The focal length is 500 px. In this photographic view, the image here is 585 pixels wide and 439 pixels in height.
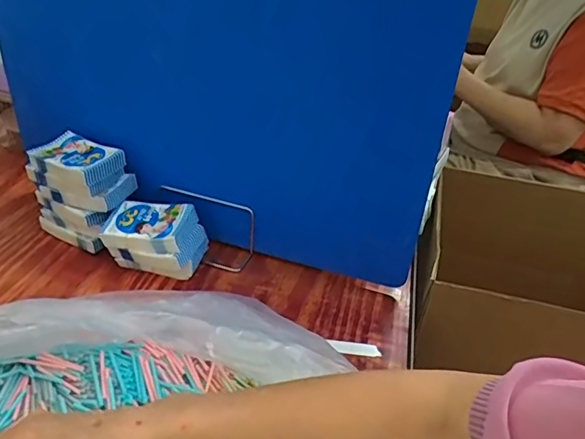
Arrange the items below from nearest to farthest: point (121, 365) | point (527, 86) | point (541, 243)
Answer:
point (121, 365) < point (541, 243) < point (527, 86)

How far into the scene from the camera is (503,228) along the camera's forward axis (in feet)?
3.112

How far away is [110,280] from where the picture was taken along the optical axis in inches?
26.02

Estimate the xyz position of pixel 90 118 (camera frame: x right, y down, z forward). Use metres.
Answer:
(-0.291, -0.146, 0.715)

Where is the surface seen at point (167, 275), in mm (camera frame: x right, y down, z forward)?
(-166, 75, 662)

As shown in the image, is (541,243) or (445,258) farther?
(445,258)

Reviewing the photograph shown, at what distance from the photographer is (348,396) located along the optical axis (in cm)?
35.0

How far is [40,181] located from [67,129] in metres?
0.093

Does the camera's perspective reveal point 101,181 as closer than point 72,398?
No

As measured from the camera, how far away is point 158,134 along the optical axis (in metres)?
0.681

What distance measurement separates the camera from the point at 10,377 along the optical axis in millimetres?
479

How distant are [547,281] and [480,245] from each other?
0.146 metres

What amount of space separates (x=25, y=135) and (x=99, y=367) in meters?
0.440

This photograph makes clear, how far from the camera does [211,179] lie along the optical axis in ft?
2.254

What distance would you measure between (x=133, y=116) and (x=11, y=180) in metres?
0.315

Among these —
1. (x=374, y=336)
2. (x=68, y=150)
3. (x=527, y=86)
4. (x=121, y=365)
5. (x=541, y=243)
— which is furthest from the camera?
(x=527, y=86)

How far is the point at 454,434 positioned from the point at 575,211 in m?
0.667

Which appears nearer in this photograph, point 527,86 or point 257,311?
point 257,311

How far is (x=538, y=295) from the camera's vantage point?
3.287 ft

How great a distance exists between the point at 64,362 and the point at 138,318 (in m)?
0.102

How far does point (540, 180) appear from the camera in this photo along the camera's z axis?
1132mm

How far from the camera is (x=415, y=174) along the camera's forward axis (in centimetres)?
62.4

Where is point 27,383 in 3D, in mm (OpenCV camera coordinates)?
(-253, 157, 475)
